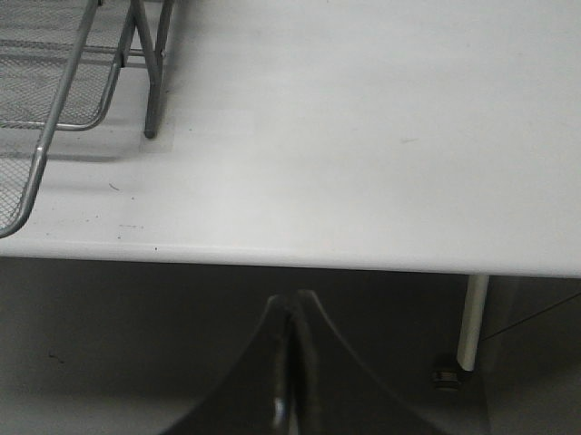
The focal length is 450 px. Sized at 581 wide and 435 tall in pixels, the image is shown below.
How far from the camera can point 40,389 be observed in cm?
105.0

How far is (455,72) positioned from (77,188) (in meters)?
0.388

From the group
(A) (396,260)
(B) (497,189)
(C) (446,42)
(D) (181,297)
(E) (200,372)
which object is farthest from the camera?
(E) (200,372)

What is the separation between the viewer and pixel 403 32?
49.6 cm

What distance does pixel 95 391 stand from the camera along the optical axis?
1.049m

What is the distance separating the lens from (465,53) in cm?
48.5

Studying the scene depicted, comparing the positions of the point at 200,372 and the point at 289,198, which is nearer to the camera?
the point at 289,198

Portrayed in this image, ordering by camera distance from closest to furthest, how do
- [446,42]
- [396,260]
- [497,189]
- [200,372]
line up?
[396,260] → [497,189] → [446,42] → [200,372]

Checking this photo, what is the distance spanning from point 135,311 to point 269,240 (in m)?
0.771

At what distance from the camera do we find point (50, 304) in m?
1.059

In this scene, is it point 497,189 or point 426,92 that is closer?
point 497,189

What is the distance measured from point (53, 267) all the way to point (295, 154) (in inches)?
27.39

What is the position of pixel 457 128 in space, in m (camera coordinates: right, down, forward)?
(0.165, -0.077, 0.438)

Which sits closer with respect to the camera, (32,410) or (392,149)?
(392,149)

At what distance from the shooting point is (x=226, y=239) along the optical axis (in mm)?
374

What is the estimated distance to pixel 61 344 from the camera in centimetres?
109.2

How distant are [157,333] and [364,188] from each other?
0.874 metres

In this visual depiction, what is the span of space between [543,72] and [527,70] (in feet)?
0.055

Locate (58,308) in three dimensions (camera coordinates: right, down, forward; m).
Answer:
(-0.547, 0.243, 1.078)

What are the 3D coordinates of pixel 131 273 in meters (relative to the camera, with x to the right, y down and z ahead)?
(-0.315, 0.133, 0.903)

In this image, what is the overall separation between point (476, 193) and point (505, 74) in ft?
0.511

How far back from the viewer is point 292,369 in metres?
0.089

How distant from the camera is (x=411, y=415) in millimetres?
63
